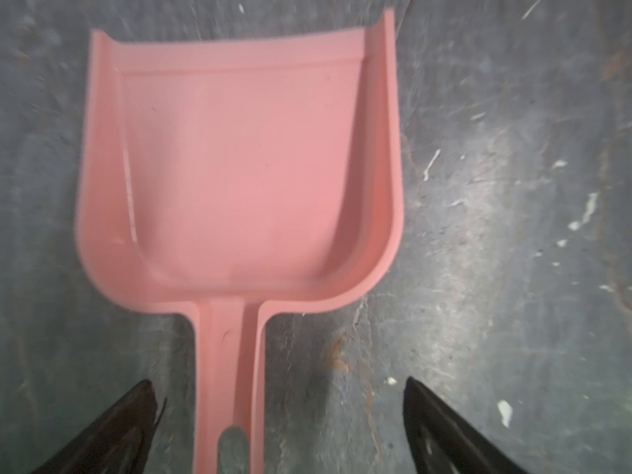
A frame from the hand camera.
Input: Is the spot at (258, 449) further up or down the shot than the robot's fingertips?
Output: down
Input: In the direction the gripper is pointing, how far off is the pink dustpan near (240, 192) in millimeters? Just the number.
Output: 73
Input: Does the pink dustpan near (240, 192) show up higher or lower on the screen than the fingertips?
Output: higher
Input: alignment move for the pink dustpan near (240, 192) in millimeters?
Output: 20 to the left, then 46 up
